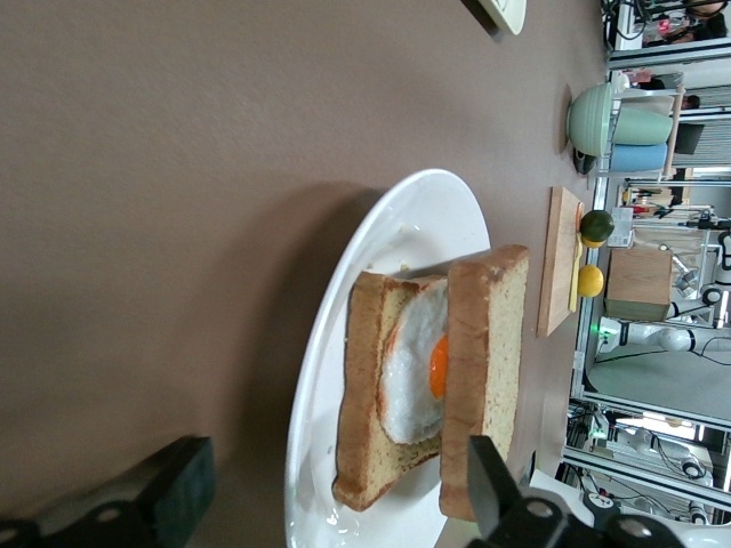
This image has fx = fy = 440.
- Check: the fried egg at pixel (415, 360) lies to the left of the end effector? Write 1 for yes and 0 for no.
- 0
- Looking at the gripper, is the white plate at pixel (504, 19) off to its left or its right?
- Right
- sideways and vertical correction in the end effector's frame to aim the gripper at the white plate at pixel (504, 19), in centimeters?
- 11.2 centimeters to the right, 24.3 centimeters up
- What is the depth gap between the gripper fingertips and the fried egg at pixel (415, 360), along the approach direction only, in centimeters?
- 5.6 centimeters
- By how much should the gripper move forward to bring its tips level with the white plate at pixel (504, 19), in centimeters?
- 19.1 centimeters
